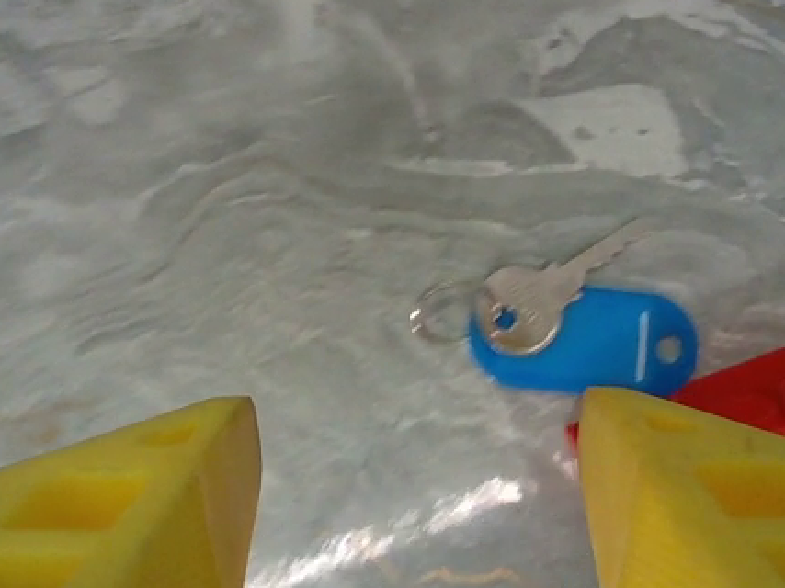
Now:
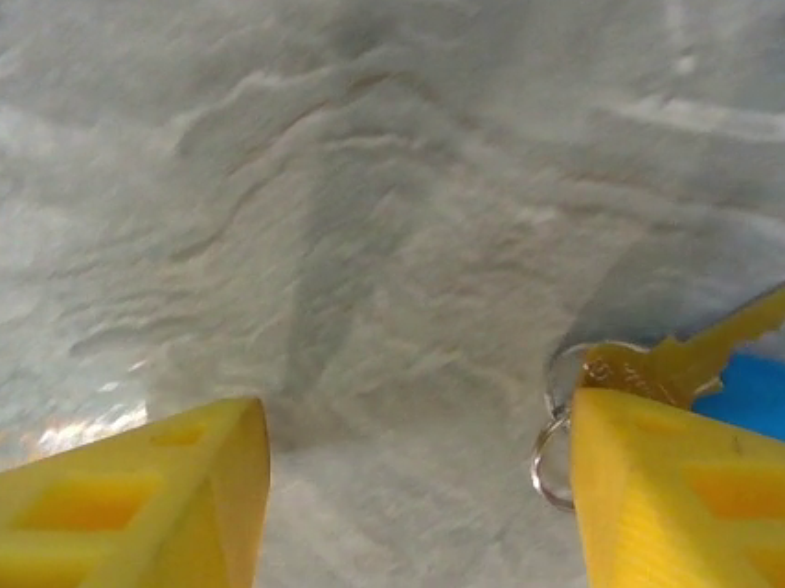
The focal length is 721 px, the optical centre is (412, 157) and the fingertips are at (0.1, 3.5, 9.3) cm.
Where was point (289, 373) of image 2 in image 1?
[214, 354]
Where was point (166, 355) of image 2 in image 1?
[136, 348]
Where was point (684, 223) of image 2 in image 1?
[448, 230]
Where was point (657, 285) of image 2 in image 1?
[438, 273]
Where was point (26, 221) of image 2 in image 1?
[50, 265]
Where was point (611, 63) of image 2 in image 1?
[388, 140]
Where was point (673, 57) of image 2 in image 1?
[423, 133]
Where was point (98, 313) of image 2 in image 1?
[93, 322]
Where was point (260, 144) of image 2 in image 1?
[190, 205]
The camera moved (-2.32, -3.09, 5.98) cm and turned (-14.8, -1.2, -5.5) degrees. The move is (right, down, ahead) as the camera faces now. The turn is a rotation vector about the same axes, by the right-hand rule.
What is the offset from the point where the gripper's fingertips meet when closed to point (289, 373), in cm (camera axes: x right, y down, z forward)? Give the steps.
In image 1: (214, 354)
Lens distortion: small
Corrected for the turn = (214, 354) rotated by (14.8, 1.2, 5.5) degrees = (228, 145)
Shift in y = 145 - 373 = -228 px
Pixels from centre = 145 - 157 = -12 px
Depth = (focal length * move down - pixels from centre * move ahead) / shift = (721 * (-3.09) - (-12) * 5.98) / (-228) = (-2227.89 - (-71.76)) / (-228) = -2156.13 / (-228) = 9.5 cm
Right of the camera = (x - centre x) * depth / focal length = (289 - 412) * 9.5 / 721 = -1.6 cm
Down from the camera = (y - centre y) * depth / focal length = (373 - 157) * 9.5 / 721 = 2.8 cm
From the fingertips = (right, down, depth) - fingertips = (-1.6, 2.8, 9.5) - (0.1, 3.5, 9.3) = (-1.7, -0.7, 0.2) cm
Would the fingertips close on that exact spot? yes
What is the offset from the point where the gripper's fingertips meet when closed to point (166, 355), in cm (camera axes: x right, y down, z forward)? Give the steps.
In image 1: (136, 348)
Lens distortion: small
Corrected for the turn = (136, 348) rotated by (14.8, 1.2, 5.5) degrees = (153, 132)
Shift in y = 132 - 355 = -223 px
Pixels from centre = 132 - 157 = -25 px
Depth = (focal length * move down - pixels from centre * move ahead) / shift = (721 * (-3.09) - (-25) * 5.98) / (-223) = (-2227.89 - (-149.5)) / (-223) = -2078.39 / (-223) = 9.3 cm
Right of the camera = (x - centre x) * depth / focal length = (166 - 412) * 9.3 / 721 = -3.2 cm
Down from the camera = (y - centre y) * depth / focal length = (355 - 157) * 9.3 / 721 = 2.6 cm
From the fingertips = (right, down, depth) - fingertips = (-3.2, 2.6, 9.3) - (0.1, 3.5, 9.3) = (-3.3, -0.9, 0.0) cm
Would the fingertips close on that exact spot? maybe
